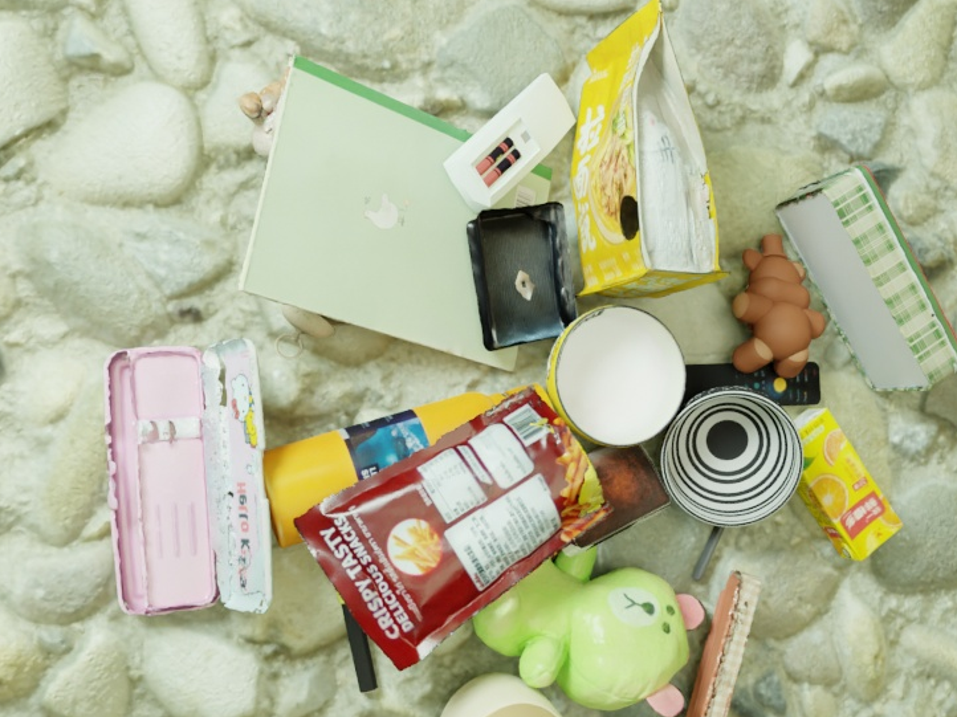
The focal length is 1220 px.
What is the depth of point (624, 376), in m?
0.991
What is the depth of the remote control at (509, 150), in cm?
100.4
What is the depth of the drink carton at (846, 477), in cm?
110.9
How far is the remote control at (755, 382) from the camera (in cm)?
109.6
